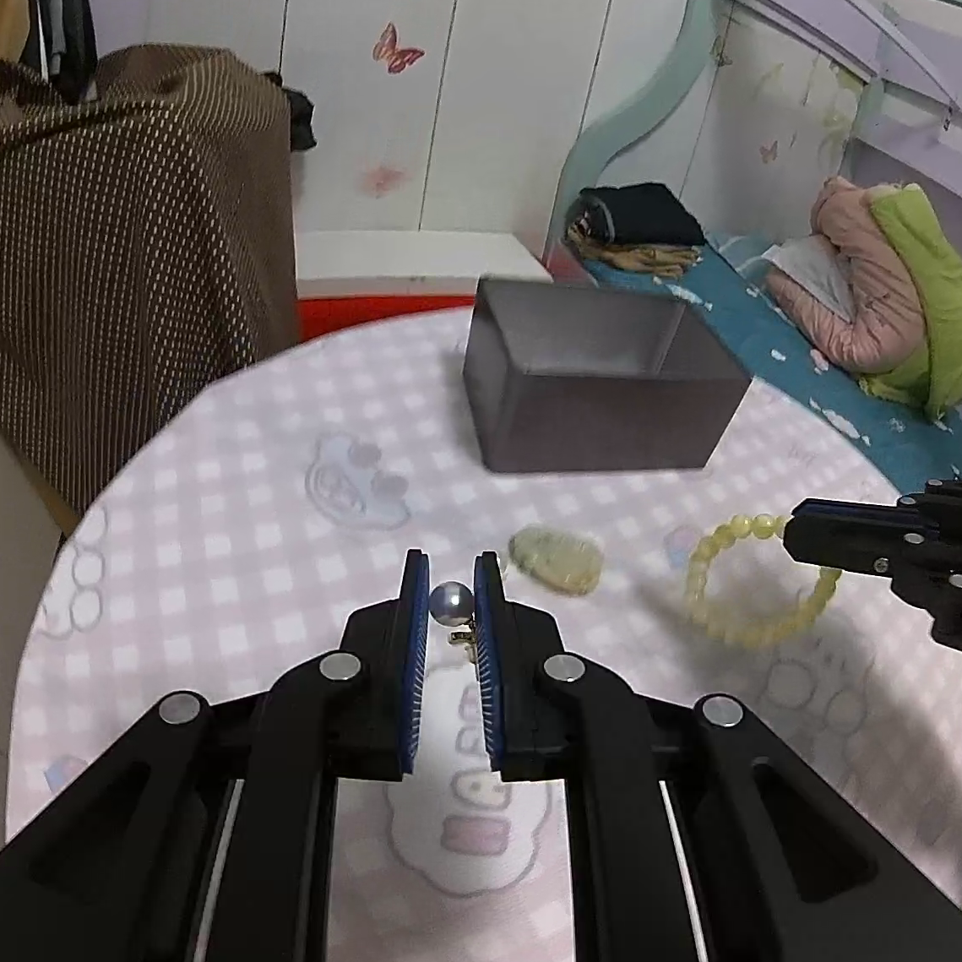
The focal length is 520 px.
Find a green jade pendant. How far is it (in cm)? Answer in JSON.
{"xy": [554, 557], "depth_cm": 22.9}
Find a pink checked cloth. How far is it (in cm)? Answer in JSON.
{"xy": [247, 535], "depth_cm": 22.3}
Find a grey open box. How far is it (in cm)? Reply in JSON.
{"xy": [597, 399], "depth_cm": 24.2}
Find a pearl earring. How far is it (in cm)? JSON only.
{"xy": [451, 601], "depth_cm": 12.1}
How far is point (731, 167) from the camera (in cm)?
133.1
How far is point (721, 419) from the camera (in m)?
0.27
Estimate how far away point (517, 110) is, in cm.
115.2
